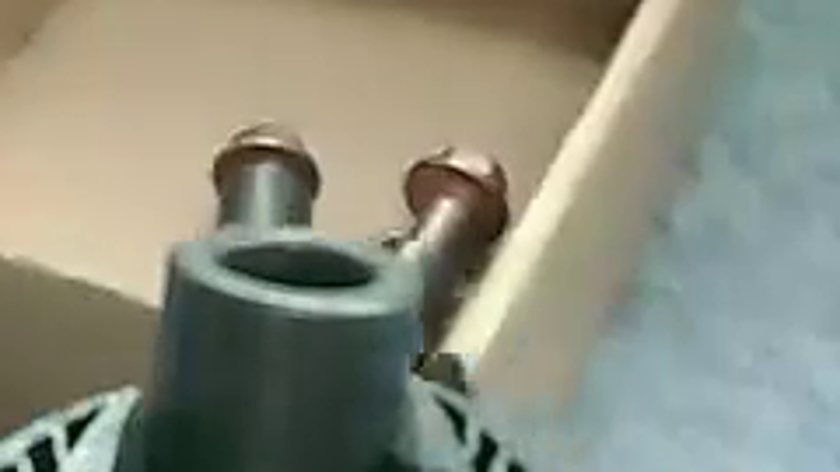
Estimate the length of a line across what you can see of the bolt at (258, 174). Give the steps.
Real span ≈ 2.0 cm
Opposite edges: (211, 174), (320, 174)
Span in the image = 320 - 211 = 109 px
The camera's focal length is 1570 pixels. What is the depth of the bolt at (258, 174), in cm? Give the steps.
Distance = focal length × real span / span in the image = 1570 × 2.0 / 109 = 28.8 cm
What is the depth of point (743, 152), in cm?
31.6
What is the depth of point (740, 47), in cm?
34.3
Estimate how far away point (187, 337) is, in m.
0.109
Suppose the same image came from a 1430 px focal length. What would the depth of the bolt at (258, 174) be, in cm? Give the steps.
Distance = focal length × real span / span in the image = 1430 × 2.0 / 109 = 26.2 cm
